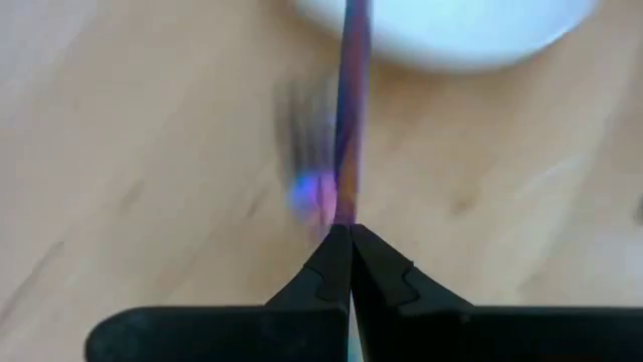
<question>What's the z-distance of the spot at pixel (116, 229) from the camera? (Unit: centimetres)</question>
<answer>13.5</answer>
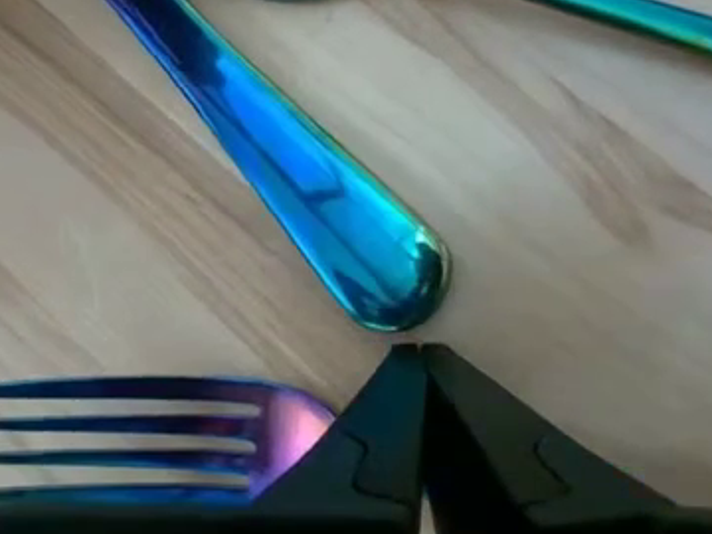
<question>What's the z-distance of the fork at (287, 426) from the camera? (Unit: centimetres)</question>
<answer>10.1</answer>
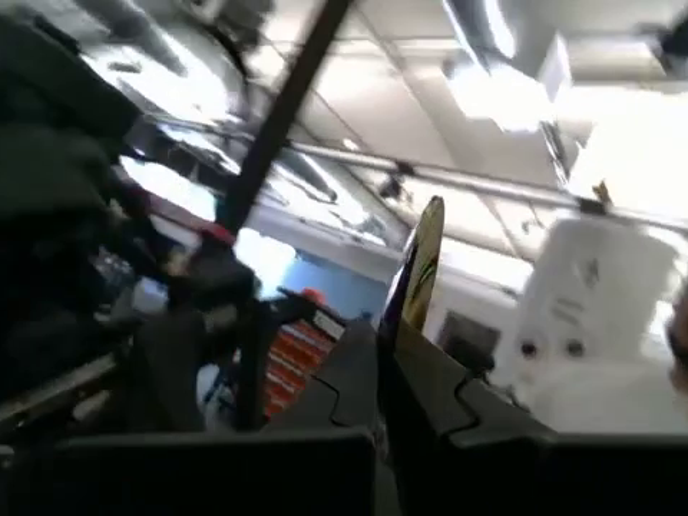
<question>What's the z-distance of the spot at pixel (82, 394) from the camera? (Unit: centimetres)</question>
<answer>15.7</answer>
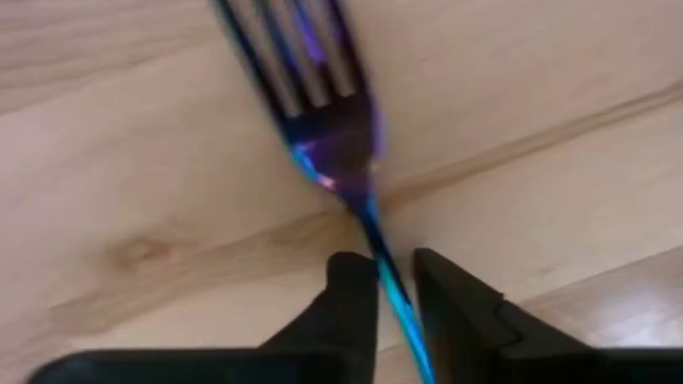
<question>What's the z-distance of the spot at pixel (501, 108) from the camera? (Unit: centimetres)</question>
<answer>9.9</answer>
